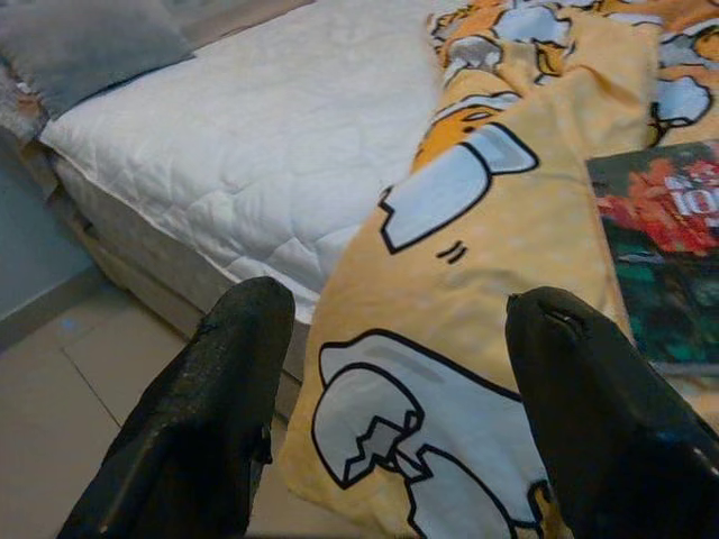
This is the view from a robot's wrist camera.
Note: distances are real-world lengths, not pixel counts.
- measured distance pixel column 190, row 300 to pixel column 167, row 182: 10.4 inches
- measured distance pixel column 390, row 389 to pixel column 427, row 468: 2.6 inches
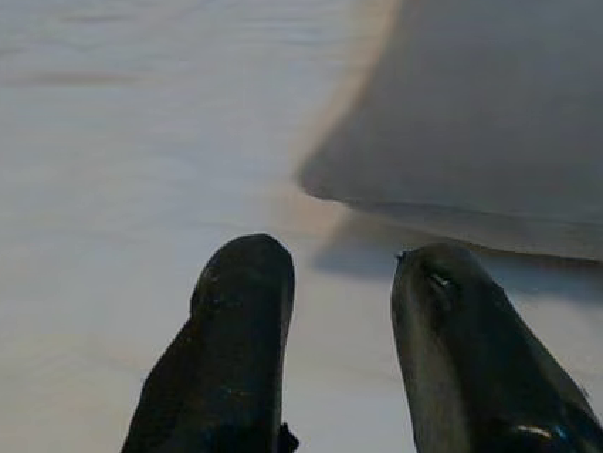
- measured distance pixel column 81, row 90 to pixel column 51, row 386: 12.2 inches
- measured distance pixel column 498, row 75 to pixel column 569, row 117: 1.3 inches
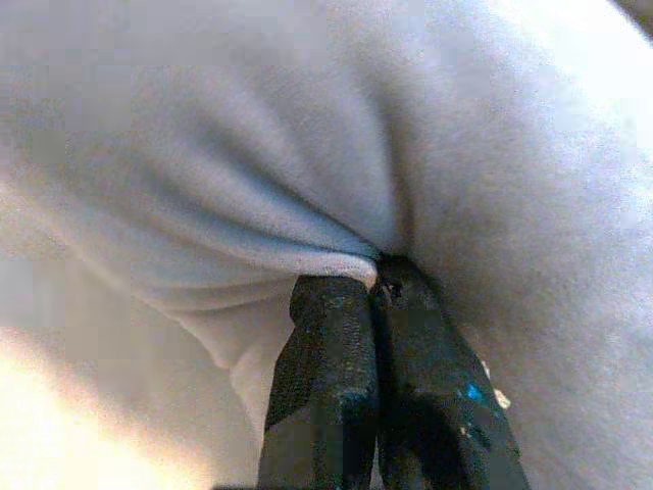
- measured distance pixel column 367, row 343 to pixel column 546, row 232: 1.4 inches
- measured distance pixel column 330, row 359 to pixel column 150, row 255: 1.8 inches
